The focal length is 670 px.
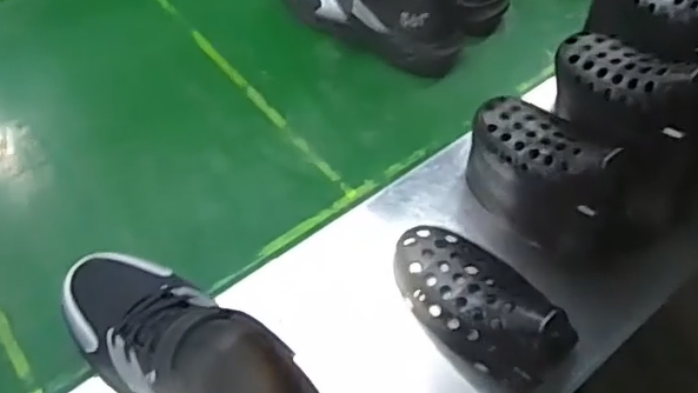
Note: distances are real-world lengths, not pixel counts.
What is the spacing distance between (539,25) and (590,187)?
0.39m

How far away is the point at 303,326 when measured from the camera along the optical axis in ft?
1.93

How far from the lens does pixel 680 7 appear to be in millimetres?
556

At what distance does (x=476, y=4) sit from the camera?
76.0cm

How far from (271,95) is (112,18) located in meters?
0.25

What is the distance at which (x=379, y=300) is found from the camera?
2.008 feet

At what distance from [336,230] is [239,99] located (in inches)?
8.27

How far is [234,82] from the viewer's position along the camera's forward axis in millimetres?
753

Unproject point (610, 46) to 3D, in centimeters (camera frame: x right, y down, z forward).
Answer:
(21.7, -12.7, 56.8)

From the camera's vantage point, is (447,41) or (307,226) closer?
(307,226)

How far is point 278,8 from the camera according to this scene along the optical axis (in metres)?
0.83

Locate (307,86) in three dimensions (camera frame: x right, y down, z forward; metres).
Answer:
(-0.049, -0.128, 0.762)

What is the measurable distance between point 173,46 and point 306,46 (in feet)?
0.53

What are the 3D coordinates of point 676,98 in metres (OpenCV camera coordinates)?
(0.238, -0.074, 0.505)

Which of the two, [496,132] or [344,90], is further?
[344,90]

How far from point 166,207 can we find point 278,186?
11.6 cm

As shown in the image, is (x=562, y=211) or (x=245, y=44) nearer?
(x=562, y=211)

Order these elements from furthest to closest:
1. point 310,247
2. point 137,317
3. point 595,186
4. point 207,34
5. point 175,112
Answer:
point 207,34 > point 175,112 > point 310,247 > point 595,186 > point 137,317

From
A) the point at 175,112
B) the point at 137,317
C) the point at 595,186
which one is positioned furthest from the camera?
the point at 175,112

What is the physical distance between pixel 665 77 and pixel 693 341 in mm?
634

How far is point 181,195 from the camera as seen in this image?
0.68 meters

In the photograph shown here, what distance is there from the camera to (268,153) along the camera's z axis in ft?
2.31

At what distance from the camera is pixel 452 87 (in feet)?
2.56
